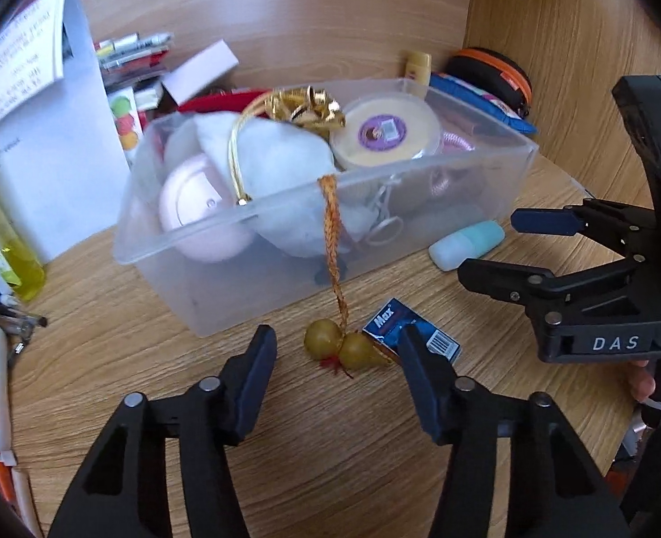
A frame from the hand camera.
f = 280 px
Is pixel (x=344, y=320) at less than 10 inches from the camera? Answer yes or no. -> Yes.
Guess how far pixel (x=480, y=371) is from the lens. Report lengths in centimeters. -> Somewhere near 12.5 centimeters.
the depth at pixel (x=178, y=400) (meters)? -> Pixel (x=178, y=400) sits about 0.071 meters away.
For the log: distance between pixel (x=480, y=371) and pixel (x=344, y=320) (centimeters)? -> Roughly 8.1 centimeters in a straight line.
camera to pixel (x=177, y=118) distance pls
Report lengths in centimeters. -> Around 16.8 centimeters.
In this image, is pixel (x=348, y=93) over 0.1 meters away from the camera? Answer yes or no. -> Yes.
